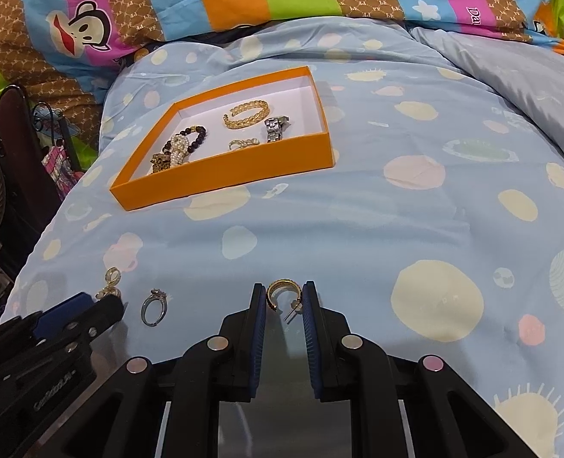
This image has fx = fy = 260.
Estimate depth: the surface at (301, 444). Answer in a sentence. Relative to the camera, the surface at (301, 444) sits at a depth of 85 millimeters.
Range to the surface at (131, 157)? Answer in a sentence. Along the camera's viewing axis, the surface at (131, 157) is 252 millimeters out.
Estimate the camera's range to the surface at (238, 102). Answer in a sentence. From where the picture was taken, the surface at (238, 102) is about 346 millimeters away.
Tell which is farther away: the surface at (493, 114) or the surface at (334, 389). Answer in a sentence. Of the two, the surface at (493, 114) and the surface at (334, 389), the farther is the surface at (493, 114).
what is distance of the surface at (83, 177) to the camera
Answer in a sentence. Measured from the camera, the surface at (83, 177) is 345 millimeters away.
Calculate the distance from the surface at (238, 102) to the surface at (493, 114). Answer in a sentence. The distance separating the surface at (238, 102) and the surface at (493, 114) is roughly 335 millimeters.
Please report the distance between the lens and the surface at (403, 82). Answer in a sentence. The camera is separated from the surface at (403, 82) by 290 millimeters.
